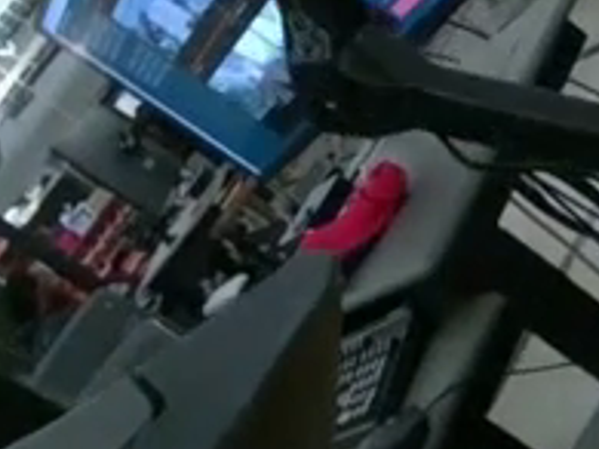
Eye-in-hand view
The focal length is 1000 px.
- The point at (345,99) vs the point at (241,19): is the first one farther from the camera?
- No
- Which lies at the greater depth: the point at (213,41) or the point at (348,78)?
- The point at (213,41)
- between the point at (16,90) and the point at (262,299) which is further from camera
- The point at (16,90)
- Give me the depth of the point at (198,106). Roughly is fine.
- 1.5 metres
- how far between the point at (345,99) and the point at (198,106)
Roughly is fine.
- 0.8 metres
